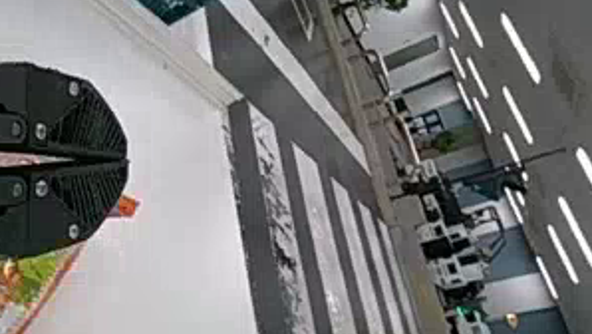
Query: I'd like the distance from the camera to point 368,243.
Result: 5.0 m.
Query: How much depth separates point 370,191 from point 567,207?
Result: 1.4 m.
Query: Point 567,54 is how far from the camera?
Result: 5.1 m.
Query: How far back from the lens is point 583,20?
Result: 4.4 m.
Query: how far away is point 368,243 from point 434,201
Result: 4.5 m.
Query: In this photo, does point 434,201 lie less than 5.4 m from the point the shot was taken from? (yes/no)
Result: No.
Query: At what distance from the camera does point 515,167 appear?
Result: 6.1 m.
